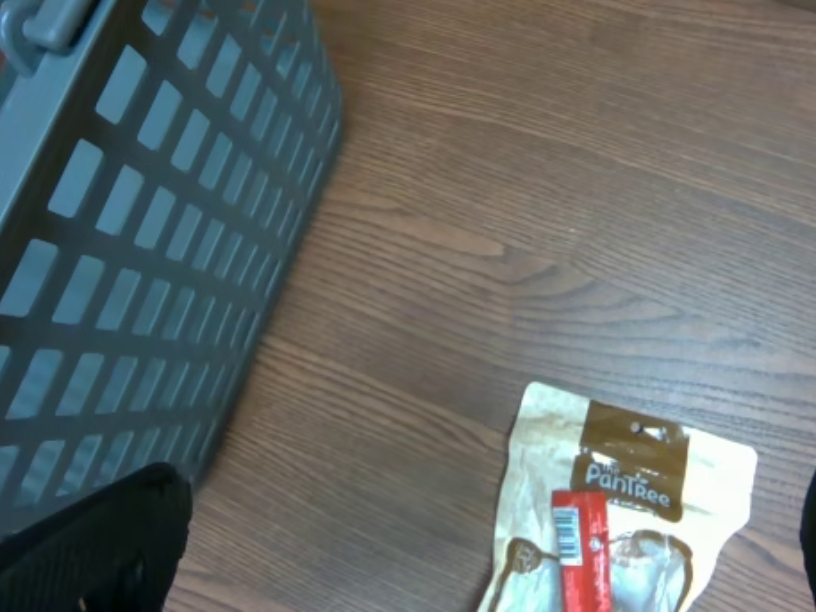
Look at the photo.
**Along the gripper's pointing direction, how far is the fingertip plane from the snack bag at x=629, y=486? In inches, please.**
The snack bag at x=629, y=486: 7.9in.

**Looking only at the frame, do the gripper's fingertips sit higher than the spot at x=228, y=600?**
Yes.

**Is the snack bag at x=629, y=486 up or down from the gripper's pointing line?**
It's down in the gripper's frame.

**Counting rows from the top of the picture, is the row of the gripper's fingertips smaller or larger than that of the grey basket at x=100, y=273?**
The row number is larger for the gripper's fingertips.

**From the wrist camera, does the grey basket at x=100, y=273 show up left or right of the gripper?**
It's left for the grey basket at x=100, y=273.

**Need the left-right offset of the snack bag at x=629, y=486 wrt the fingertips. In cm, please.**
Best guess: 8.9cm to the right.

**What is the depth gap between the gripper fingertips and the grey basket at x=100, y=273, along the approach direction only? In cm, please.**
12.5cm in the pointing direction.

